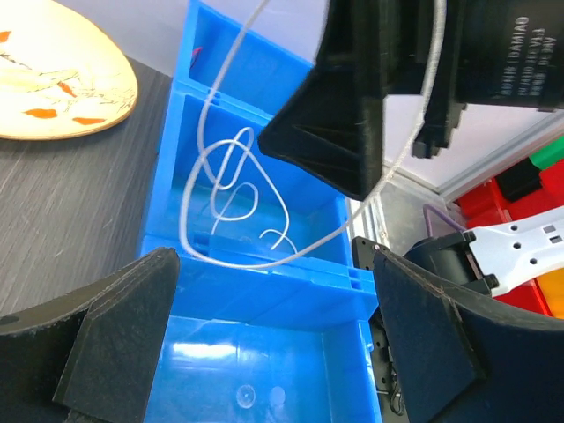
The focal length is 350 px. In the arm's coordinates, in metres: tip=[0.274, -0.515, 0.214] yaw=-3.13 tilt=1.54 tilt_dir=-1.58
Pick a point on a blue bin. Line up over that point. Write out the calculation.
Blue bin: at (265, 345)
Where the gripper would land: (160, 360)
Gap right in the image ≈ 0.095 m
Gap up in the image ≈ 0.027 m
Image right, in the arm's axes = (cos(yaw), sin(yaw)) = (cos(-3.13), sin(-3.13)) = (-1.000, -0.012)
Image up, in the arm's axes = (-sin(yaw), cos(yaw)) = (0.012, -1.000)
Move = gap right × image right + gap up × image up = 0.095 × (-1.000, -0.012) + 0.027 × (0.012, -1.000) = (-0.095, -0.028) m
New position = tip + move = (0.274, -0.515) + (-0.095, -0.028) = (0.179, -0.543) m
Distance to move = √((-0.095)² + (-0.028)²) = 0.099 m
Lined up before the move (within 0.02 m)? 0.099 ≥ 0.02, so no
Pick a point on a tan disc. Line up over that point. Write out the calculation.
Tan disc: at (69, 83)
Where the gripper would land: (160, 360)
Gap right in the image ≈ -0.153 m
Gap up in the image ≈ 0.250 m
Image right, in the arm's axes = (cos(yaw), sin(yaw)) = (cos(-3.13), sin(-3.13)) = (-1.000, -0.012)
Image up, in the arm's axes = (-sin(yaw), cos(yaw)) = (0.012, -1.000)
Move = gap right × image right + gap up × image up = -0.153 × (-1.000, -0.012) + 0.250 × (0.012, -1.000) = (0.156, -0.248) m
New position = tip + move = (0.274, -0.515) + (0.156, -0.248) = (0.430, -0.763) m
Distance to move = √(0.156² + (-0.248)²) = 0.293 m
Lined up before the move (within 0.02 m)? 0.293 ≥ 0.02, so no
